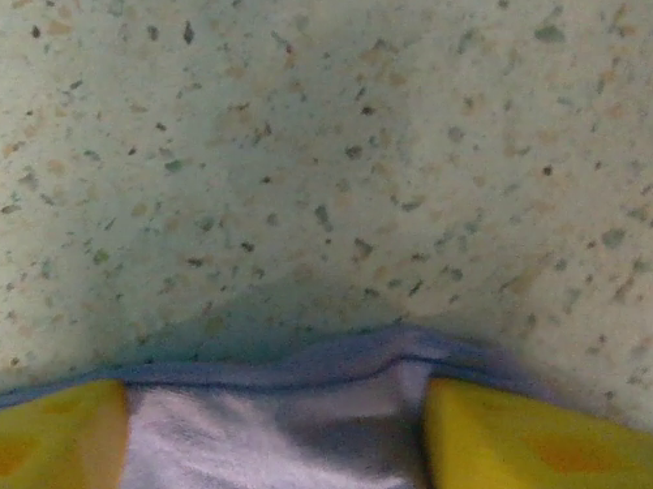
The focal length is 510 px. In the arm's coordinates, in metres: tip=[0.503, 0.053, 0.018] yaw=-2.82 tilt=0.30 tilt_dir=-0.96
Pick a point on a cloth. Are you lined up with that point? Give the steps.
Cloth: pixel (306, 438)
Going straight down, the gripper lands at: (274, 406)
Offset right in the picture: about 0.006 m
Offset up in the picture: about -0.004 m
Picture right, in the arm's axes = (cos(yaw), sin(yaw)) = (cos(-2.82), sin(-2.82)) = (-0.949, -0.316)
Picture up, in the arm's axes = (-sin(yaw), cos(yaw)) = (0.316, -0.949)
Move = offset right * picture right + offset up * picture up = 0.006 * (-0.949, -0.316) + (-0.004) * (0.316, -0.949) = (-0.007, 0.002) m
Target = tip + move = (0.503, 0.053) + (-0.007, 0.002) = (0.496, 0.055) m
Distance to move = sqrt((-0.007)^2 + 0.002^2) = 0.007 m
Lined up (within 0.02 m)? 0.007 < 0.02, so yes
